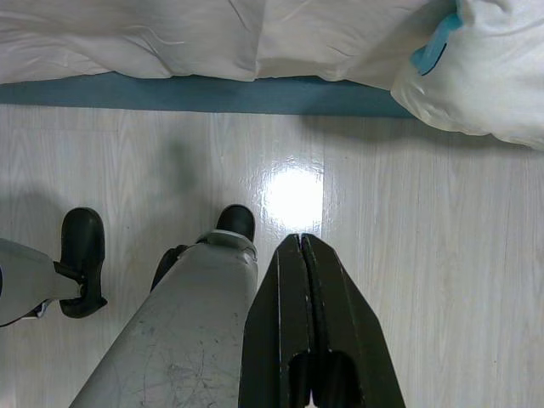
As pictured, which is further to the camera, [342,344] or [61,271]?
[61,271]

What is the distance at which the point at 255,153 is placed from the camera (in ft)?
2.049

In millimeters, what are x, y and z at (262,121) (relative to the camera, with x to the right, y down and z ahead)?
(-24, -145, 620)

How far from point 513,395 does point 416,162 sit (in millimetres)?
527

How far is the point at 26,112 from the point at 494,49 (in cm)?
69.3

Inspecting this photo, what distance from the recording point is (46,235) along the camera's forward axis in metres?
0.611

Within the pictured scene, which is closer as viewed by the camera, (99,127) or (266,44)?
(266,44)

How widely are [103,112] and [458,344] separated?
0.816 m

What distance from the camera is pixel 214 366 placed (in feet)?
0.406

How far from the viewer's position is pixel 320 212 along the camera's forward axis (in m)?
0.644

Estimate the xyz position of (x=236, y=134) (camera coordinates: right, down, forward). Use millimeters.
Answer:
(-70, -120, 620)

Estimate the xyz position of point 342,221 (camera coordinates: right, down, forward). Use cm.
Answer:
(12.7, 3.9, 65.0)

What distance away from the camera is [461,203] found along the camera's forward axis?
66.7cm

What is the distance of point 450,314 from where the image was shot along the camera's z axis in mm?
686

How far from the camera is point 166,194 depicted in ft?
2.037

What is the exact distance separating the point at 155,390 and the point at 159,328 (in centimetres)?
3.0

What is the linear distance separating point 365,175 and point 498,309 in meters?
0.392

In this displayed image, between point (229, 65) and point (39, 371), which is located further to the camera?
point (39, 371)

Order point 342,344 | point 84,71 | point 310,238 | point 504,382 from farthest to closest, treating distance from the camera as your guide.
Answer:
point 504,382
point 84,71
point 310,238
point 342,344

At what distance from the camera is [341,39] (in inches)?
11.62

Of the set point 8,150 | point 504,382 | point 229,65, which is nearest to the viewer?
point 229,65

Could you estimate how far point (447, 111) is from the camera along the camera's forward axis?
0.895ft

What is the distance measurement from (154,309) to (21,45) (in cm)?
35.8
